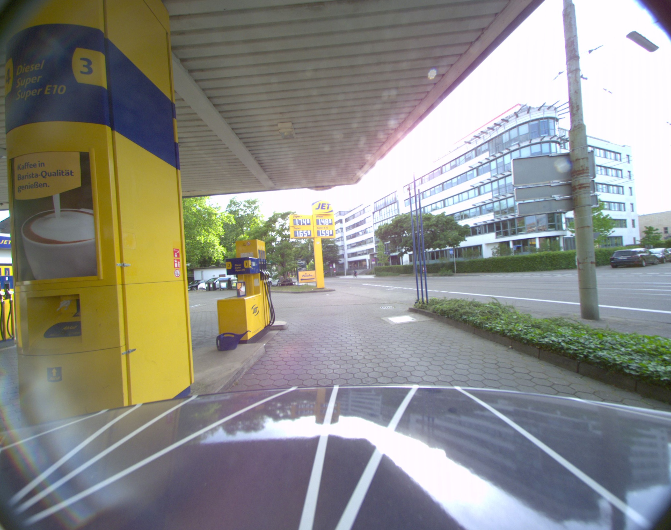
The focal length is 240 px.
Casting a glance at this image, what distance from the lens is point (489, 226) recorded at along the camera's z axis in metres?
36.6

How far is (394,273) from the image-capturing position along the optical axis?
39.6 m

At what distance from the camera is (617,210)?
4307cm

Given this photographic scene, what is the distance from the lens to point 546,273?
22.5 meters

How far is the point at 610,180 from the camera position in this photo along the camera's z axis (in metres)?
42.2

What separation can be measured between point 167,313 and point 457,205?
4628 cm

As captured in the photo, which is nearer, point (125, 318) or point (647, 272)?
point (125, 318)

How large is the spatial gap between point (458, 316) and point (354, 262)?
73.3 metres

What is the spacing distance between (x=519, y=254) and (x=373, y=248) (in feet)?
129

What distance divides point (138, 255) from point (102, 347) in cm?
83

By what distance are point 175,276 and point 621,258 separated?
108 ft

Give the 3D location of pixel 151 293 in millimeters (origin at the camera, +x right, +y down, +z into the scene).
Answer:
(-1823, 251, 2319)

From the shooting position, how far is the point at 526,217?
629 centimetres

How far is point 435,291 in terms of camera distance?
15598 millimetres

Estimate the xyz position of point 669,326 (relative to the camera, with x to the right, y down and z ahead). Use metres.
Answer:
(8.24, 1.47, 5.83)

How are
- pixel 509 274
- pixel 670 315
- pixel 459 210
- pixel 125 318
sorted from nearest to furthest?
pixel 125 318
pixel 670 315
pixel 509 274
pixel 459 210

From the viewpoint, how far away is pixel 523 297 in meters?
11.1

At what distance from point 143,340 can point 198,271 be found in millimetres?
38469

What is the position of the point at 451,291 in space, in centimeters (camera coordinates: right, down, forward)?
(727, 153, 1491)

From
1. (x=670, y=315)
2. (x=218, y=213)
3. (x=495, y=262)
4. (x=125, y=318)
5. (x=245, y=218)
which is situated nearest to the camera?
(x=125, y=318)

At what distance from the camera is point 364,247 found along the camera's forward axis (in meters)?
72.7

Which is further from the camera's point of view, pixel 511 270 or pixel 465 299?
pixel 511 270
